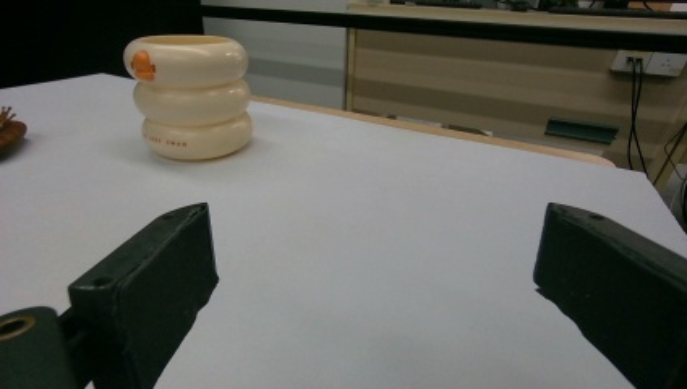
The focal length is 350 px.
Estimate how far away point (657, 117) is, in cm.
112.7
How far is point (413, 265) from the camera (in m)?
0.214
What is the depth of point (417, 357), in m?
0.159
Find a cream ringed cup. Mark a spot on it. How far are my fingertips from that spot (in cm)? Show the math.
Where the fingertips would meet: at (370, 221), depth ≈ 11.2 cm
Cream ringed cup: at (190, 96), depth ≈ 29.6 cm
Ahead = object depth − fingertip depth = 29.6 − 11.2 = 18.4 cm
Right of the fingertips ≈ -13.7 cm
Down from the fingertips ≈ -9.2 cm
Straight-line distance = √(ahead² + right² + down²) = √(18.4² + (-13.7)² + (-9.2)²) = 24.7 cm
